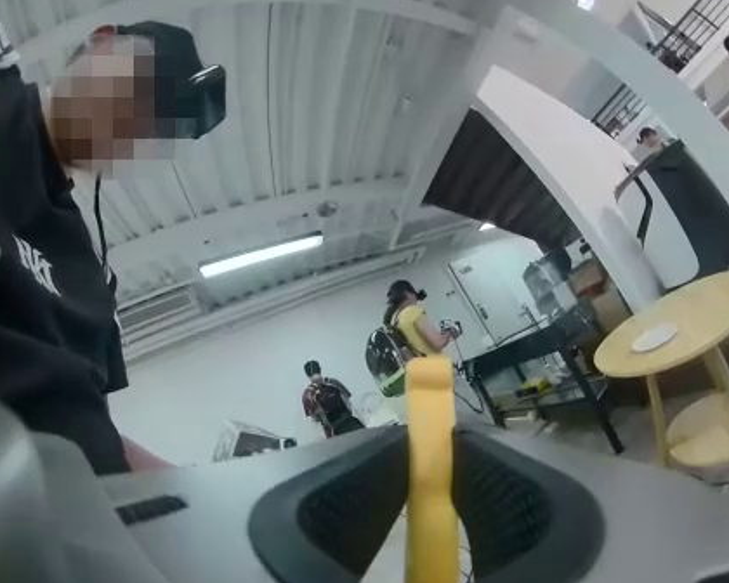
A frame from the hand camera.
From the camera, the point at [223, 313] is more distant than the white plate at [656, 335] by 2.53 m.
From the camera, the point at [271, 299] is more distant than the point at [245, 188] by 1.19 m.
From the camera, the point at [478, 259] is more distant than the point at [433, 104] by 2.49 m.
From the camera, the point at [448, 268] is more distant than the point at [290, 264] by 0.79 m.
